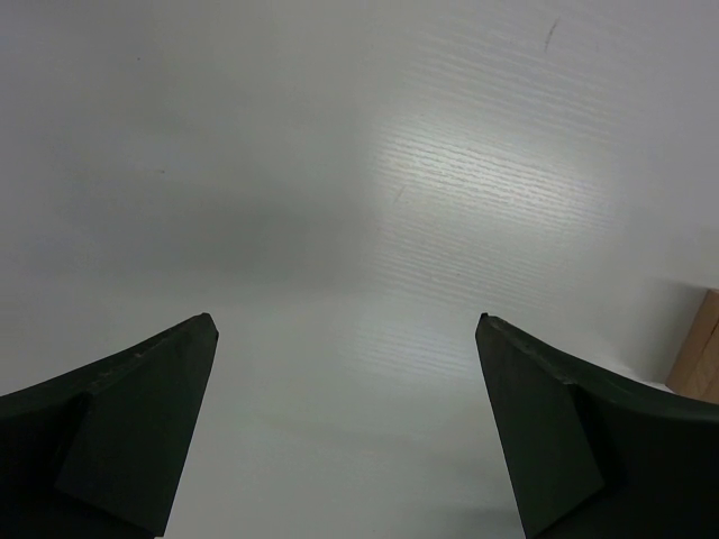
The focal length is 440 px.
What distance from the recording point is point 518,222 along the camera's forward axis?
0.834 feet

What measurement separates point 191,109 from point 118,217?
0.070 m

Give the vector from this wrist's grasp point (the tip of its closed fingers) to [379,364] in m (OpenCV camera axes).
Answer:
(0.016, 0.041, 0.128)

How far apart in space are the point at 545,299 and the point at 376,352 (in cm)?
11.0

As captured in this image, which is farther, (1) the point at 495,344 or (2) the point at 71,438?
(1) the point at 495,344

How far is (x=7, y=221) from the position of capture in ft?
0.746

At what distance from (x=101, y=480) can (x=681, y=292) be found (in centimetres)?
32.4

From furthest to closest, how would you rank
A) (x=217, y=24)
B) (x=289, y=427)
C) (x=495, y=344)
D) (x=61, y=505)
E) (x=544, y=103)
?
(x=289, y=427), (x=544, y=103), (x=217, y=24), (x=495, y=344), (x=61, y=505)

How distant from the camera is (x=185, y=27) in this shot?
0.674 feet

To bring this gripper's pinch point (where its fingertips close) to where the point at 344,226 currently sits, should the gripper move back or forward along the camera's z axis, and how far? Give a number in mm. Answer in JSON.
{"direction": "forward", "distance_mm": 96}

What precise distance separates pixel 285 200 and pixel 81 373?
0.156 metres

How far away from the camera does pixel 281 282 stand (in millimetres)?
253

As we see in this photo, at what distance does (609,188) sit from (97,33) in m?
0.278

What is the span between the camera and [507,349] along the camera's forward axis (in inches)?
4.75

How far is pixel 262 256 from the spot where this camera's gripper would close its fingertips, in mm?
113

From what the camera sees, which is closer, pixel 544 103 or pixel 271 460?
pixel 544 103

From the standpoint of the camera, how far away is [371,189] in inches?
9.44

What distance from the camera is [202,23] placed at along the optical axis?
0.674ft

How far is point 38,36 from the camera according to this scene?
201 mm

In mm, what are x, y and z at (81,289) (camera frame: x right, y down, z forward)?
(-157, 11, 243)

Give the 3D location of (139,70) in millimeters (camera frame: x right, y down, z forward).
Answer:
(-108, -96, 210)

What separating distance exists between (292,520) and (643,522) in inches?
11.79

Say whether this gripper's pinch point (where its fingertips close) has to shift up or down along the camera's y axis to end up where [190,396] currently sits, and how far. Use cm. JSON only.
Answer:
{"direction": "down", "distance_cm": 1.9}

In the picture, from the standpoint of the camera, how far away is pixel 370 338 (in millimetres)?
271

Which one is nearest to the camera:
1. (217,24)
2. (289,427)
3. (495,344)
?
(495,344)

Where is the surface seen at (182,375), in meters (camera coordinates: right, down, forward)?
(-0.052, 0.030, 0.125)

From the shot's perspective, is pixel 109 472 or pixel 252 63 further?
pixel 252 63
